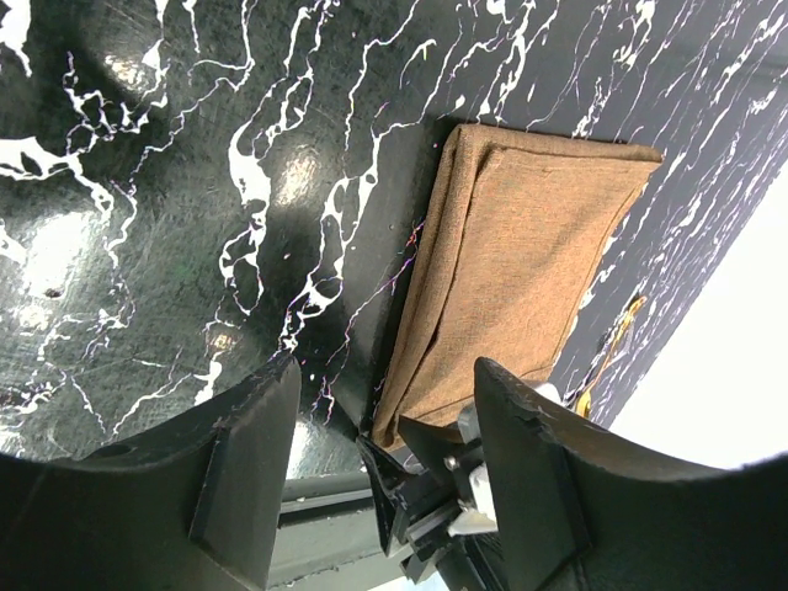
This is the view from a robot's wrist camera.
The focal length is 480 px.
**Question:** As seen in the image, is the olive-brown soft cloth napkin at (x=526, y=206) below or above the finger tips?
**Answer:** above

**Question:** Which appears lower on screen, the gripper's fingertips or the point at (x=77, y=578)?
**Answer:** the point at (x=77, y=578)

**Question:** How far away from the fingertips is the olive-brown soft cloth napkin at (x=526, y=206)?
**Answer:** about 207 mm

